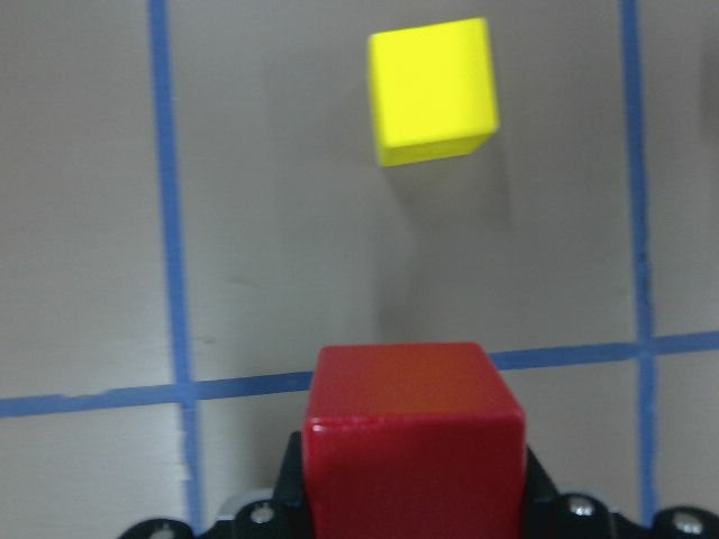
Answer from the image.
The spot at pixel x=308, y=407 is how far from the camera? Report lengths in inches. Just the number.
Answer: 4.8
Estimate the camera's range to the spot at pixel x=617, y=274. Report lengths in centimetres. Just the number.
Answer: 27.4
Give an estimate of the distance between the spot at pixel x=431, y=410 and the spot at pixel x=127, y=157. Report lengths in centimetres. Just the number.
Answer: 22.5
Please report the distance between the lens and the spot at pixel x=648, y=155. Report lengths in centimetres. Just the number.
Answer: 27.3
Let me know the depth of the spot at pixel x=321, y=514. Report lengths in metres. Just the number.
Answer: 0.117
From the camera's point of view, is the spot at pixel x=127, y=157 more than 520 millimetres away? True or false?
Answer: false
